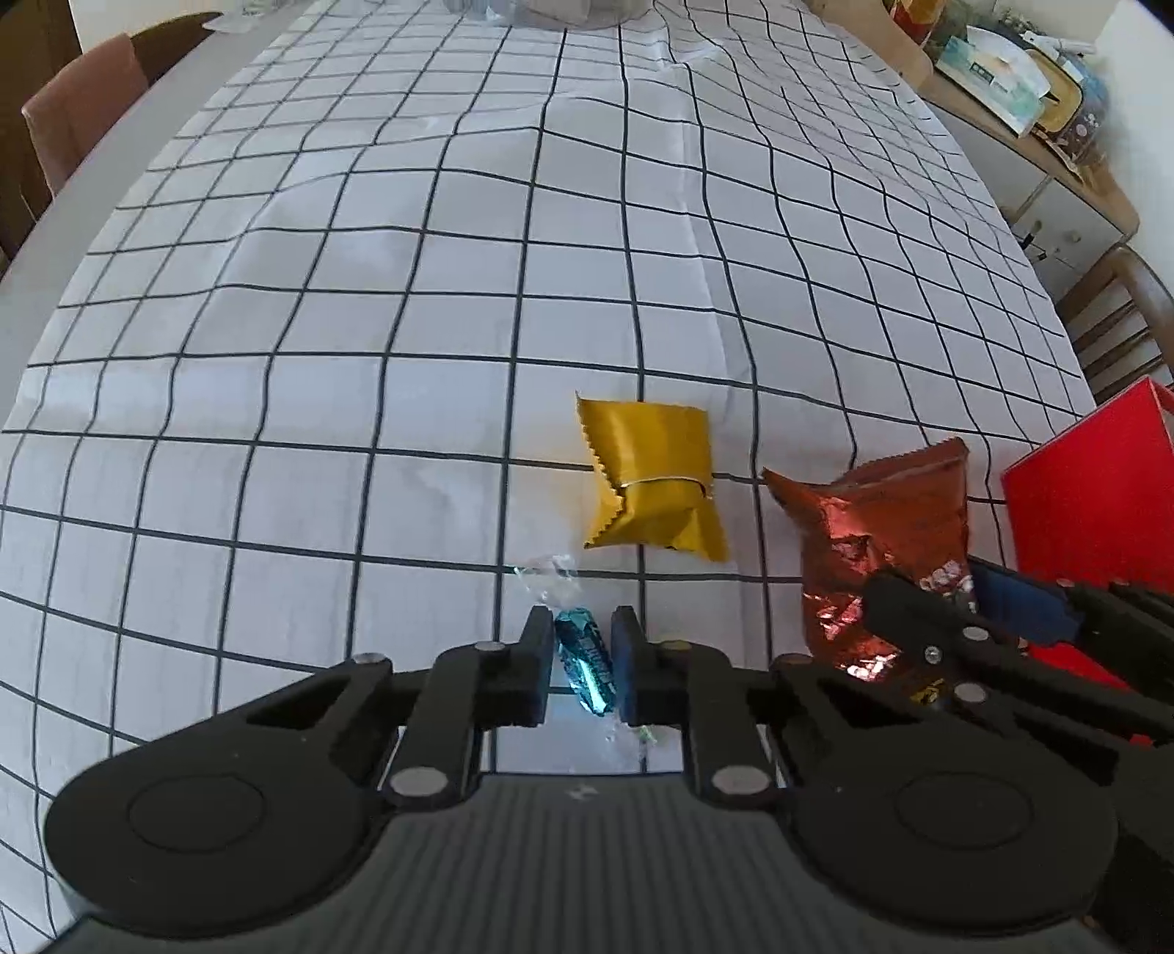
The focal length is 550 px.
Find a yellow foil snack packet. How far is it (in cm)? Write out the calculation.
Position in the image: (652, 478)
Opposite edges: (647, 402), (656, 547)
Size in pixels = √((656 - 647)² + (547 - 402)²) = 145 px
Physical size ≈ 4.8 cm
Distance from the camera = focal length × physical size / size in pixels = 550 × 4.8 / 145 = 18.2 cm
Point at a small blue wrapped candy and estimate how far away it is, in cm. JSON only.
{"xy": [583, 660], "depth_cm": 14.5}
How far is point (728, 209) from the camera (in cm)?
26.1
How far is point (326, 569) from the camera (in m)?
0.165
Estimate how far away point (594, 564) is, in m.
0.180
